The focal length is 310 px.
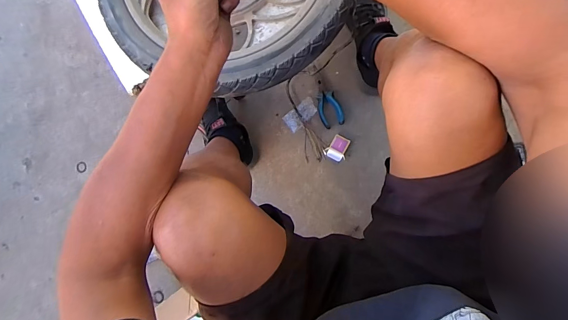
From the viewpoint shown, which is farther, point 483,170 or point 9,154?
point 9,154

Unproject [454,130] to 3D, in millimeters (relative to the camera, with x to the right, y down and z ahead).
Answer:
(148, -25, 272)

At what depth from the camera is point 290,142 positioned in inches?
30.58

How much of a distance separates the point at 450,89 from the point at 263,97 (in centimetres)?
55.8

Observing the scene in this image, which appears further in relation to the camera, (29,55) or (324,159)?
(29,55)

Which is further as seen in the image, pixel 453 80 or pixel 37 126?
pixel 37 126

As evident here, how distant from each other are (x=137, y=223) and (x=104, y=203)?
0.110 ft

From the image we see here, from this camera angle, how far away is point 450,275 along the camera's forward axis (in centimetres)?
37.5

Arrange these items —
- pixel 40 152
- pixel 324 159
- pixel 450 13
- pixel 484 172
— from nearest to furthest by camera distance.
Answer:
1. pixel 450 13
2. pixel 484 172
3. pixel 324 159
4. pixel 40 152

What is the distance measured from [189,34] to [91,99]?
73.0 centimetres

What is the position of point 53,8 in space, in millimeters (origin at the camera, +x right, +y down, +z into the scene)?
(-657, -429, 893)

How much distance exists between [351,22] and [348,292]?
0.52 m

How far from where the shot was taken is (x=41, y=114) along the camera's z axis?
893mm

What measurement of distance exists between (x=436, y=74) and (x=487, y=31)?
4.7 centimetres

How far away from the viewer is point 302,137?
769mm

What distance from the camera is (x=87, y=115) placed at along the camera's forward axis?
33.90 inches

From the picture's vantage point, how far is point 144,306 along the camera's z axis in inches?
11.78

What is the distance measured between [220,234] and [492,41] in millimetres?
278

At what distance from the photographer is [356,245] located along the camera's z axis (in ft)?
1.65

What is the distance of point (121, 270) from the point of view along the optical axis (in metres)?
0.29

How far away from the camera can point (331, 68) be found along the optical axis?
2.528 ft

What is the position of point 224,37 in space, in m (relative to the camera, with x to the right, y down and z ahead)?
(-0.060, -0.122, 0.313)

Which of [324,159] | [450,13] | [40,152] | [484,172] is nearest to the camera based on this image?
[450,13]
